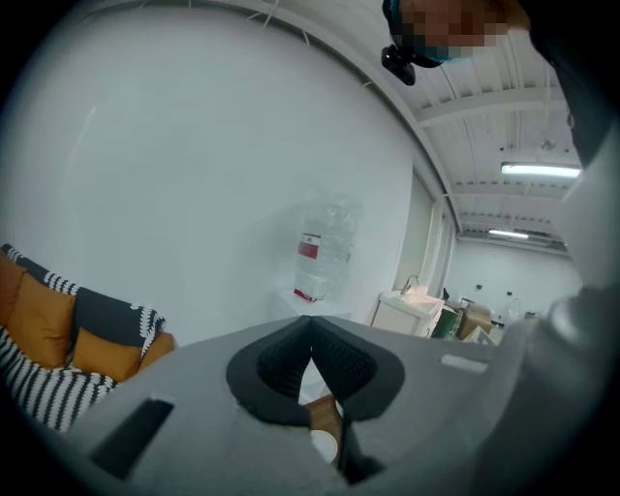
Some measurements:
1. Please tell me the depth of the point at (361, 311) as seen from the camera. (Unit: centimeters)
It's roughly 120.2 cm from the lens.
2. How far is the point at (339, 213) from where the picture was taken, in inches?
Depth: 25.1 in.
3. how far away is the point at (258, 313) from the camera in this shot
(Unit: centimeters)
Around 72.8 cm.
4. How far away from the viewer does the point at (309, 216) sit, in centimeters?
Around 67.8 cm.
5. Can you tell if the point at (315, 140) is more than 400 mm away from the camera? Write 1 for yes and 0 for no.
1
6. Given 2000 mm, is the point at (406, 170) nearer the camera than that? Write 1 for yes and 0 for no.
1
